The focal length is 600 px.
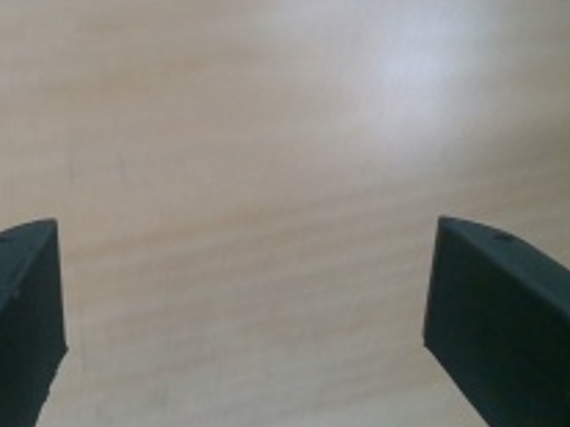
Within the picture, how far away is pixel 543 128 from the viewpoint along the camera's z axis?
27.6cm

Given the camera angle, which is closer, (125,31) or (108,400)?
(108,400)

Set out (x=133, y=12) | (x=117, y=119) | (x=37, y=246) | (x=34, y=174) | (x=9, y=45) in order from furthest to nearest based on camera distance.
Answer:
1. (x=133, y=12)
2. (x=9, y=45)
3. (x=117, y=119)
4. (x=34, y=174)
5. (x=37, y=246)

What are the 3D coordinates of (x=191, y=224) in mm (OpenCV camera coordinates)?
(-36, 4, 224)

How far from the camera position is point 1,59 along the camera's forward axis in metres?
0.29

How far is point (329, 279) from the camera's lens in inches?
8.41

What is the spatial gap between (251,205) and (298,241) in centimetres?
2.4

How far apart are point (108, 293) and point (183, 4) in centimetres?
19.5

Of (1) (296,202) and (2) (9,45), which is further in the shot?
(2) (9,45)

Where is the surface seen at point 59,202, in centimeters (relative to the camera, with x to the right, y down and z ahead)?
(-8.9, -0.4, 22.6)

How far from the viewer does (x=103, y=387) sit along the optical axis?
179mm

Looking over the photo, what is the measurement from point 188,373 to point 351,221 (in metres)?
0.09

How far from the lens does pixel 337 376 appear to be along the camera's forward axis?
0.19 metres

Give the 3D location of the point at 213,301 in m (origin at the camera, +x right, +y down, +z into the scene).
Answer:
(-0.025, 0.030, 0.203)

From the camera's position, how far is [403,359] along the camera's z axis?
7.74 inches

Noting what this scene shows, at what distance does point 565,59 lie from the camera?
1.018 ft

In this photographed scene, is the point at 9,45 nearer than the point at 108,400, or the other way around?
the point at 108,400

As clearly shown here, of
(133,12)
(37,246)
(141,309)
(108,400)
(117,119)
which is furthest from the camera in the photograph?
(133,12)

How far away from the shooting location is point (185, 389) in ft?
0.59

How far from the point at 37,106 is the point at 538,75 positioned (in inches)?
9.18

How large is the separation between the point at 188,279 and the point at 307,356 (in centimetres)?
4.9

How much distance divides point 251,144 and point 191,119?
31mm

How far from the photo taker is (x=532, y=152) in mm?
265
